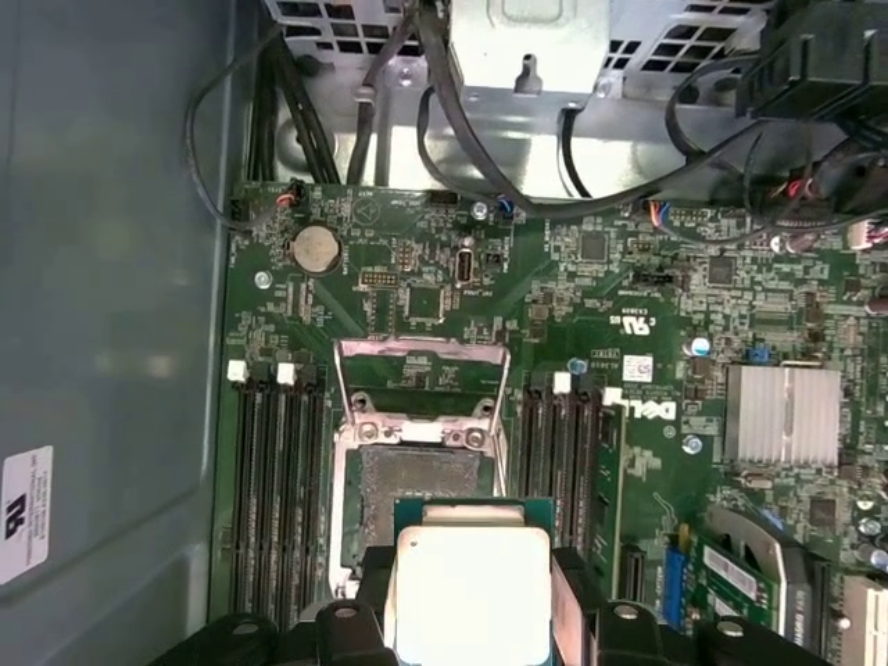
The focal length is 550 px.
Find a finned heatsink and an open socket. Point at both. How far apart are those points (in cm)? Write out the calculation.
Finned heatsink: at (786, 414), depth ≈ 23.3 cm
Open socket: at (416, 465), depth ≈ 24.1 cm
Offset across the image ≈ 16.0 cm
Depth offset = 24.1 - 23.3 = 0.8 cm
Straight-line distance = sqrt(offset across the image^2 + depth offset^2) = sqrt(16.0^2 + 0.8^2) = 16.0 cm
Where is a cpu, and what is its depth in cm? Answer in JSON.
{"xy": [472, 590], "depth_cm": 14.9}
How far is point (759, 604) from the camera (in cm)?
18.0
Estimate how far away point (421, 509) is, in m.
0.15
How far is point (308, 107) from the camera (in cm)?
25.4
